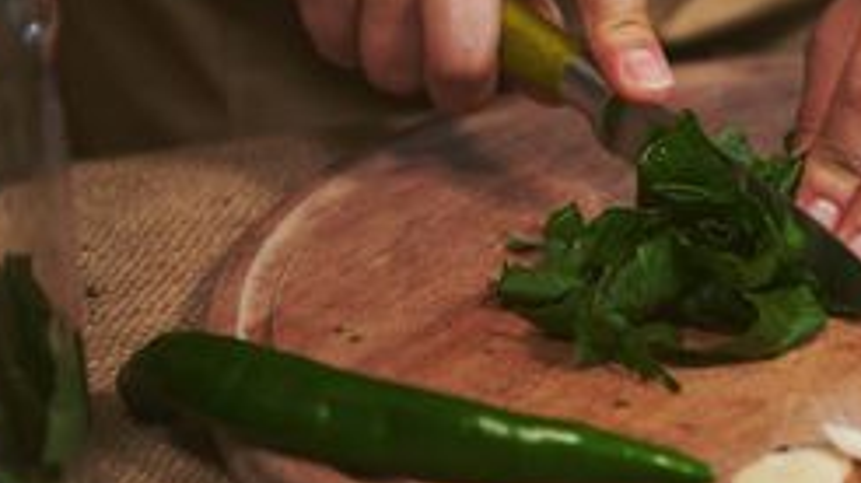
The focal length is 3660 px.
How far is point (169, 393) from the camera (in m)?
0.930
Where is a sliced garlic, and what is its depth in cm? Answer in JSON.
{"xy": [792, 481], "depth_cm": 89.2}
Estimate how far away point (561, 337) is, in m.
0.966
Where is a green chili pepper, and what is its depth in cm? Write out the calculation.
Position in the image: (386, 425)
Edges: (120, 376), (708, 481)
Apparent span = √((708 − 120)² + (481 − 376)²) = 597 px
True span ≈ 14.6 cm
Depth = focal length × true span ÷ apparent span = 3660 × 14.6 ÷ 597 = 89.5 cm
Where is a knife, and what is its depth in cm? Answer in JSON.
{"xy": [642, 124], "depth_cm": 98.7}
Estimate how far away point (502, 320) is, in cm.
98.1
